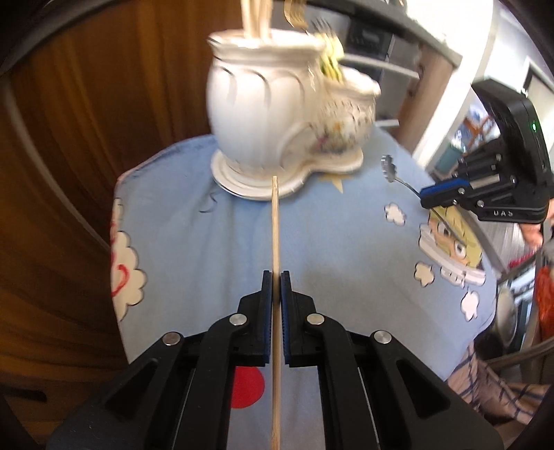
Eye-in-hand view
Work out whether the spot at pixel (180, 69) or the spot at pixel (200, 259) is the more distant one.
Answer: the spot at pixel (180, 69)
distance camera the spot at pixel (304, 199)
Give it in inches.
Answer: 9in
What's the depth to the spot at pixel (446, 205)? Give it in inches.
Answer: 6in
